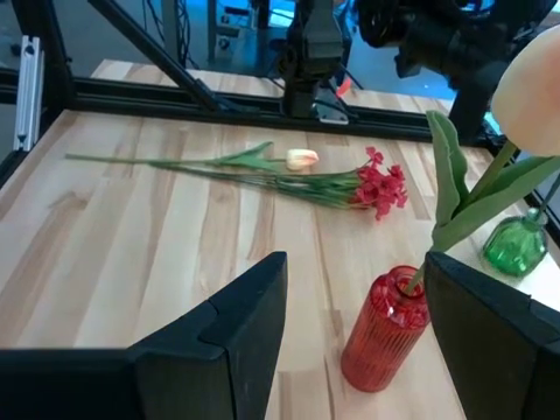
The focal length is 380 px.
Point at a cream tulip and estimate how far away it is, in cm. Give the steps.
Pixel: (301, 156)
Edge pixels: (286, 160), (317, 160)
Apparent size = 317 - 286 = 31 px
Physical size: about 4.6 cm
Depth = focal length * physical size / apparent size = 380 * 4.6 / 31 = 56.4 cm
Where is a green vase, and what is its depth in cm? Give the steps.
Pixel: (513, 251)
Edge pixels: (499, 272), (539, 212)
Apparent size = sqrt((539 - 499)^2 + (272 - 212)^2) = 72 px
Physical size: about 8.9 cm
Depth = focal length * physical size / apparent size = 380 * 8.9 / 72 = 47.0 cm
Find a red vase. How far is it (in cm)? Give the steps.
Pixel: (392, 322)
Edge pixels: (358, 316), (415, 341)
Apparent size = sqrt((415 - 358)^2 + (341 - 316)^2) = 62 px
Physical size: about 4.8 cm
Depth = focal length * physical size / apparent size = 380 * 4.8 / 62 = 29.4 cm
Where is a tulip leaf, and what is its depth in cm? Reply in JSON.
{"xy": [473, 216], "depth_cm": 17.0}
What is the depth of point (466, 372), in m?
0.084
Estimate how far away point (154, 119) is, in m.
0.596
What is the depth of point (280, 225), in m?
0.476
